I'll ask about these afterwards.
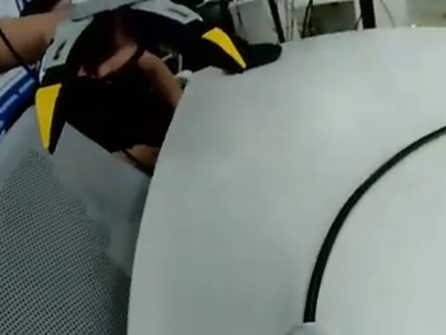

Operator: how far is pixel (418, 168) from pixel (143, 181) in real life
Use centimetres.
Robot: 28.8 cm
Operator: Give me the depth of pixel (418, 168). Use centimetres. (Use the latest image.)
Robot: 16.7 cm
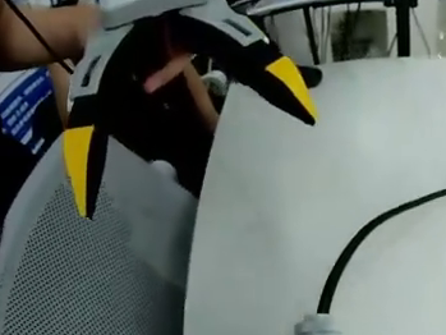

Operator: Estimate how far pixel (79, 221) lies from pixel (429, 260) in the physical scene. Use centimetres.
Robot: 32.2 cm
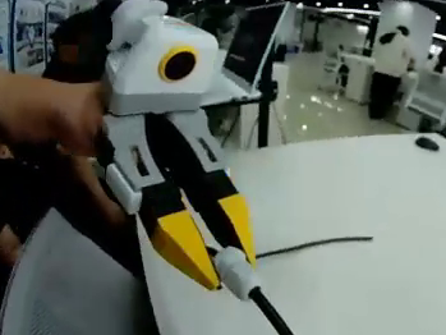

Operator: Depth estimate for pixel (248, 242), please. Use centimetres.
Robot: 16.5 cm
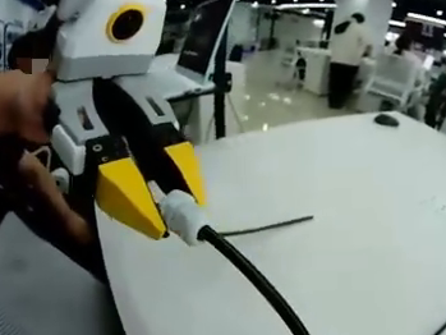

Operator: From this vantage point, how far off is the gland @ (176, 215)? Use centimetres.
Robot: 12.8 cm
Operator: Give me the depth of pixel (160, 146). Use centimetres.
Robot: 15.9 cm
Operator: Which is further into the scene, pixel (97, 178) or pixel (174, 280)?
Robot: pixel (174, 280)
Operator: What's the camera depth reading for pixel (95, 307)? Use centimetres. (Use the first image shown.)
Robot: 20.0 cm
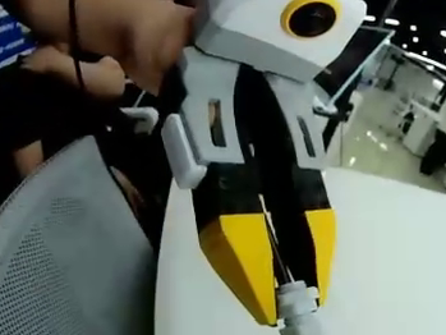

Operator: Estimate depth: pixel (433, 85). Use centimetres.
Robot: 419.6 cm
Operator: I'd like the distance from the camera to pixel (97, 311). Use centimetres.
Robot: 24.0 cm
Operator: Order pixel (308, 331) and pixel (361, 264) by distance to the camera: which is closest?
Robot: pixel (308, 331)
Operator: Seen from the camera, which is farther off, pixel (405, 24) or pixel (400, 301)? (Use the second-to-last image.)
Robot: pixel (405, 24)
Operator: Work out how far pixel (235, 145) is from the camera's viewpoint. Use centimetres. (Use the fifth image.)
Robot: 11.9 cm
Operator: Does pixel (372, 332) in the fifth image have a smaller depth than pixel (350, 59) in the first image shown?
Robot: yep
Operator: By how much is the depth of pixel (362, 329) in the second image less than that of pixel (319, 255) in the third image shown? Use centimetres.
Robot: 24.2 cm
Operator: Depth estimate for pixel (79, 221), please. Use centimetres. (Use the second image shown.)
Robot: 24.2 cm
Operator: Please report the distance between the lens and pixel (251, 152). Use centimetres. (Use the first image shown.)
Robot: 25.5 cm
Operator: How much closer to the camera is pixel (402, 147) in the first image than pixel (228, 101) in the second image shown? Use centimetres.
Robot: 30.4 cm
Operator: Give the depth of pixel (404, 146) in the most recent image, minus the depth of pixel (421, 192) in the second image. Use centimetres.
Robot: 339.6 cm
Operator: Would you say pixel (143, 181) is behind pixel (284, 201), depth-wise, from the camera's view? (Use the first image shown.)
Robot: yep
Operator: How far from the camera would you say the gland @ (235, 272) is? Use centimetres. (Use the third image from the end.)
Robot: 14.1 cm
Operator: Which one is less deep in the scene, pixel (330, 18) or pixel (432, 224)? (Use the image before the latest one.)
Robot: pixel (432, 224)
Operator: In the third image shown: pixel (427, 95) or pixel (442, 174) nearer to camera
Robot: pixel (442, 174)
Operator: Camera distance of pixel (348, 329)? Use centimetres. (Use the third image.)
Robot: 27.0 cm
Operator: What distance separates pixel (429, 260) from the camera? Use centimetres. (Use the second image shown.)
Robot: 15.9 cm
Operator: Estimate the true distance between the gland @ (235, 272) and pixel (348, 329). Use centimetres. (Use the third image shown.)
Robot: 24.4 cm
